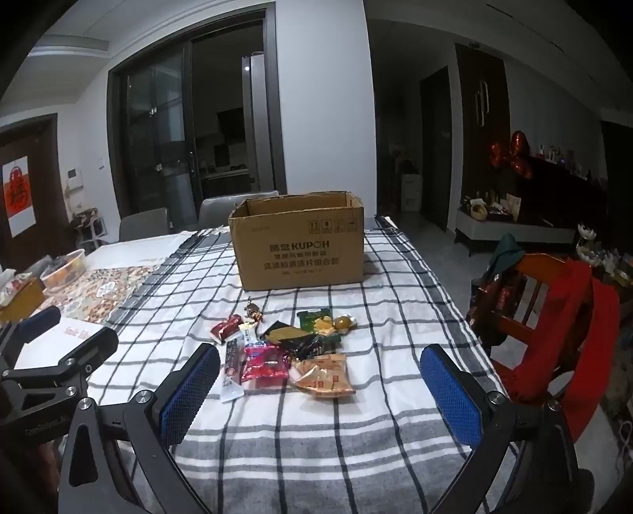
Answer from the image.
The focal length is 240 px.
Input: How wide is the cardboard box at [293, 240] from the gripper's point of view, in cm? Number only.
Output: 23.1
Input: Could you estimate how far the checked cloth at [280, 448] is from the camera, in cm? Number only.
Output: 19.8
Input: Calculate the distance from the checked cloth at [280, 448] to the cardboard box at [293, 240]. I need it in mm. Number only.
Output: 319
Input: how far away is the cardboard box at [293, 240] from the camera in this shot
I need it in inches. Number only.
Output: 16.3
